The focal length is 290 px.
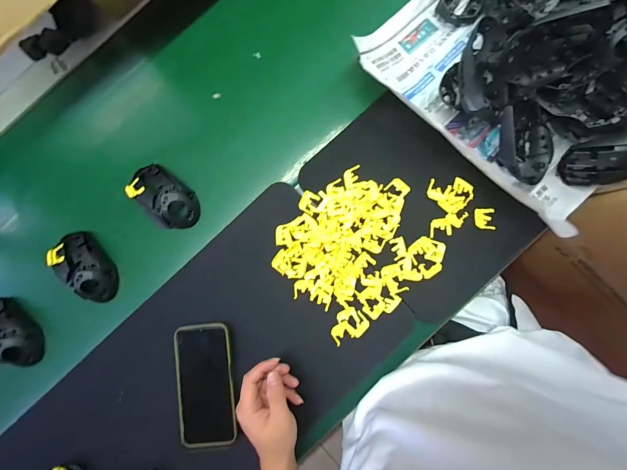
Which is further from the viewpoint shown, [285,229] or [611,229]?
[611,229]

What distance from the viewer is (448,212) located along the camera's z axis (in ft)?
1.376

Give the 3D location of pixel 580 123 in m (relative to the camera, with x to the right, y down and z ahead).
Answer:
(0.353, -0.147, 0.390)

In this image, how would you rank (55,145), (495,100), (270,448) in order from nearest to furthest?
(270,448) → (495,100) → (55,145)

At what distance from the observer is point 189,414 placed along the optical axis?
1.379ft

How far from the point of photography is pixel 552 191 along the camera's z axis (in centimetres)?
42.6

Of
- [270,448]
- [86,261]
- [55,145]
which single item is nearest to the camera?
[270,448]

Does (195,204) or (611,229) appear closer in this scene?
(195,204)

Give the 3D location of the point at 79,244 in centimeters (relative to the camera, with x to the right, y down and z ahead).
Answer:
(-34.6, 1.4, 43.6)

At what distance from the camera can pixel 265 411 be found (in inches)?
14.39

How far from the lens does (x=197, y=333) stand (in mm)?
424

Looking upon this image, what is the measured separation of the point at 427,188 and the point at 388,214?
69 mm

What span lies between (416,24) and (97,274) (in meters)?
0.607

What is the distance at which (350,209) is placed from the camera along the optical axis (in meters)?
0.428

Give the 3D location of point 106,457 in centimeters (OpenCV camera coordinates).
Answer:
(-29.8, 32.0, 42.5)

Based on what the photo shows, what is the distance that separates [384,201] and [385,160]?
66 mm

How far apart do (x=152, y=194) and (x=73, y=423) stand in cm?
35.5

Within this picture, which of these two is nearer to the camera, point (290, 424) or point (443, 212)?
point (290, 424)

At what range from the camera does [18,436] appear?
0.428 m

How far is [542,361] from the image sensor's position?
0.341 meters

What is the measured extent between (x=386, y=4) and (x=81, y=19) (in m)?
0.510

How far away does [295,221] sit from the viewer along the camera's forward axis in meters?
0.431

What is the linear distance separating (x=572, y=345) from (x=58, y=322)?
2.615 feet
